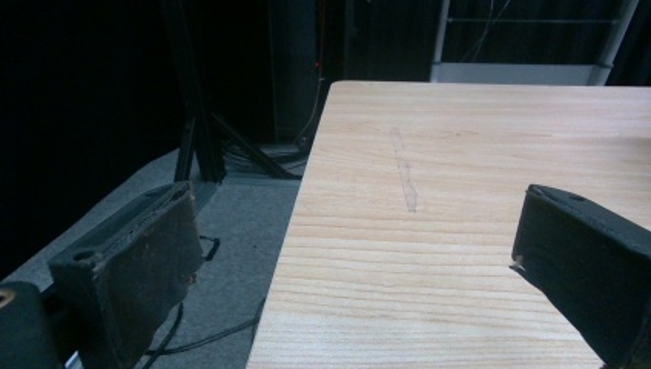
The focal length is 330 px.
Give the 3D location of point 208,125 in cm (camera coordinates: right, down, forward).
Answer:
(-38.0, -19.2, 107.4)

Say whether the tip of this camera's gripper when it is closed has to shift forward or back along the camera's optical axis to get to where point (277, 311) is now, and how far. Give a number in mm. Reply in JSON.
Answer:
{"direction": "forward", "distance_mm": 43}

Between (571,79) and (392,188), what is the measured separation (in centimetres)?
130.1

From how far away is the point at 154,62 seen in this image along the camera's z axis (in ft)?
3.585

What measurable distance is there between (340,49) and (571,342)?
1.123 meters

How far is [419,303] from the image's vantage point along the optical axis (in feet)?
0.523

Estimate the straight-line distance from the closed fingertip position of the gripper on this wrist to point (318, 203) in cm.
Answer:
11.5

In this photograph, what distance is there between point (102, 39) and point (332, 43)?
686mm

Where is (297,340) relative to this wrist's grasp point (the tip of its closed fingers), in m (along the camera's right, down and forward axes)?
(-0.022, 0.060, 0.030)

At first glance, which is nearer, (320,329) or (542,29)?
(320,329)

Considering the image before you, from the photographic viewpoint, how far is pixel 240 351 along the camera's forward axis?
0.662 metres

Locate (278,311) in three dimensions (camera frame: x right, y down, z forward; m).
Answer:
(-0.022, 0.059, 0.156)

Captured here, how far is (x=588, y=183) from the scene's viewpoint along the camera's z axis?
0.245 meters

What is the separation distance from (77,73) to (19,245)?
0.457 meters

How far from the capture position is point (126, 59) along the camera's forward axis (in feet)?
3.311

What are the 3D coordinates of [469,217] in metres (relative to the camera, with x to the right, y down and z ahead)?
(0.092, 0.021, 0.213)

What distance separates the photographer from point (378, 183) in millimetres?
247

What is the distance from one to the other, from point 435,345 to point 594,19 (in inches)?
55.52

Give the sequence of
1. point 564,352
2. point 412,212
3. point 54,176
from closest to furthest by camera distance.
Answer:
point 564,352, point 412,212, point 54,176

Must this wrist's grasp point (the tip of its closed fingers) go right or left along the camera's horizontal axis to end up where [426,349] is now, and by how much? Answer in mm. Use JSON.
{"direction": "right", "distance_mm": 33}

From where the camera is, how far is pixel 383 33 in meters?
1.145

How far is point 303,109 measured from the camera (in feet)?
4.232

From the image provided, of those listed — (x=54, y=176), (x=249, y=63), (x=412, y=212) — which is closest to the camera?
(x=412, y=212)

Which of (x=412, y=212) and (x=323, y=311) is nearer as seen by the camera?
(x=323, y=311)

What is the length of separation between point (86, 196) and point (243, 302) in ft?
1.912

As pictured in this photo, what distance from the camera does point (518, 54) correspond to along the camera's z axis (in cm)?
117.0
